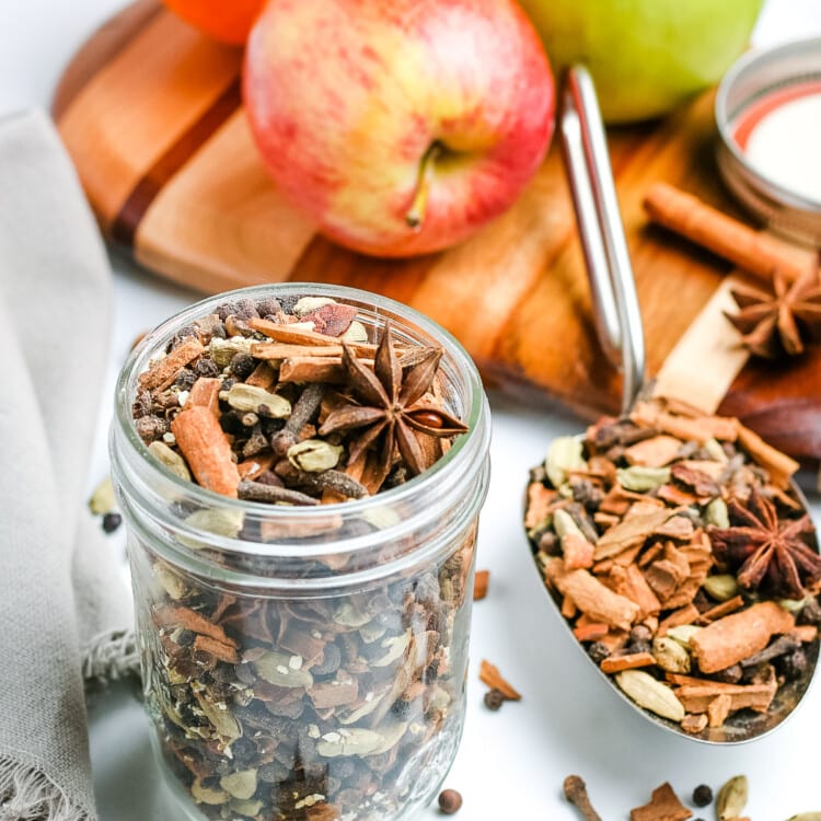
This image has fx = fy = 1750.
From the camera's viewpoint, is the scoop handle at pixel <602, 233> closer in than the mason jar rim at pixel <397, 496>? no
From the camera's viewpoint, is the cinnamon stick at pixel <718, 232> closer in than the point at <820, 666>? no
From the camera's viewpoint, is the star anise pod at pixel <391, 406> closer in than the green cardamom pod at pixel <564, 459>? yes
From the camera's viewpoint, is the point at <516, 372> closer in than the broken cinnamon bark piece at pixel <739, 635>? no
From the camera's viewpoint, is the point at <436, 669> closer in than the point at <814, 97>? yes
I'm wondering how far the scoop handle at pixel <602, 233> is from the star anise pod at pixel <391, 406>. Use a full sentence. Between the star anise pod at pixel <391, 406> and the scoop handle at pixel <602, 233>, the distance is 148 millimeters.
